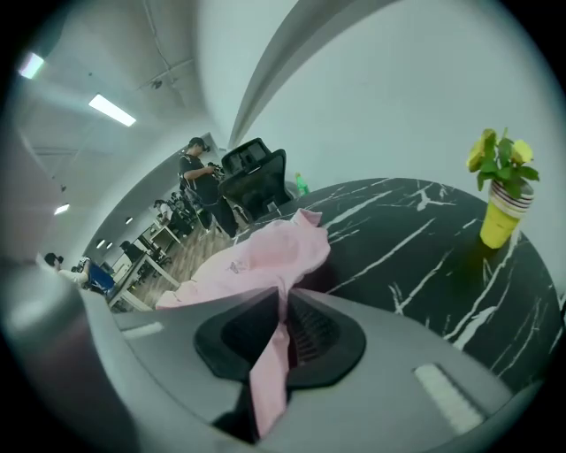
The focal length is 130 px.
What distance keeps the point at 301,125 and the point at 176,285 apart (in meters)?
2.67

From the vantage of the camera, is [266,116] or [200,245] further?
[200,245]

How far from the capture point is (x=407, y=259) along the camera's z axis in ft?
0.52

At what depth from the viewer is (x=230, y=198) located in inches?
35.19

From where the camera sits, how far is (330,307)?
0.237 ft

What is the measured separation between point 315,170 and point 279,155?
350 mm

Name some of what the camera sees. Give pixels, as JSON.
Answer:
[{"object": "yellow flowerpot", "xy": [503, 212]}]

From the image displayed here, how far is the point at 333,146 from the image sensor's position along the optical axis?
2.424 feet

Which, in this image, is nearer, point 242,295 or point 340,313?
point 340,313

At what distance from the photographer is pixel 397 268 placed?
0.16 meters

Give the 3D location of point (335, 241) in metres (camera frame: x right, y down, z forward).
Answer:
(0.097, 0.036, 0.255)

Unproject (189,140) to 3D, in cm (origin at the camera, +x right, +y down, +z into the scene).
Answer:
(-242.5, -206.7, 256.5)

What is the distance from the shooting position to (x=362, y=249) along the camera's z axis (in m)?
0.21

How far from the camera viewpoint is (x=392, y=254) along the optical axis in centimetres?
17.8

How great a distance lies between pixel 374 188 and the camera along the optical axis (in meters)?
0.33

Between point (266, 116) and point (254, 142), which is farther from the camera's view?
point (266, 116)

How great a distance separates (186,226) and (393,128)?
16.577 ft

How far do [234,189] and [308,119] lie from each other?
2.264 ft
